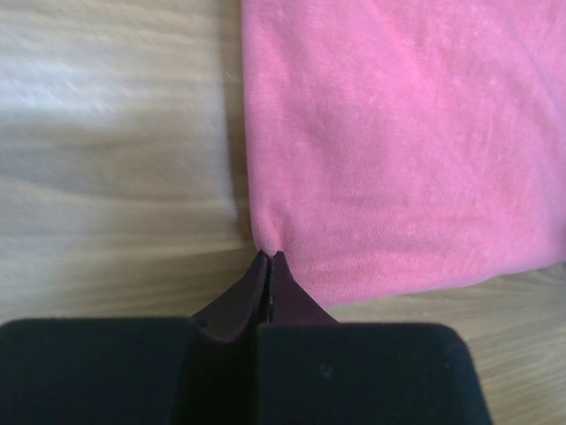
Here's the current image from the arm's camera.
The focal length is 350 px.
Q1. Camera distance of the point at (x=476, y=64)? Answer in millimeters.
A1. 172 millimeters

Q2. Which is the closer of the two, the point at (x=240, y=137) or the point at (x=544, y=227)?
A2. the point at (x=240, y=137)

Q3. What is the distance between the camera and the point at (x=520, y=277)? Answer in millimeters.
A3. 229 millimeters

Q4. Tell me how far into the scene the point at (x=70, y=40) sits, measured from the camera. Answer in millimeters.
A4. 110 millimeters

Q5. Is the separation between the point at (x=308, y=300) and the camera under 40 millimeters? (Y/N)
A5. N

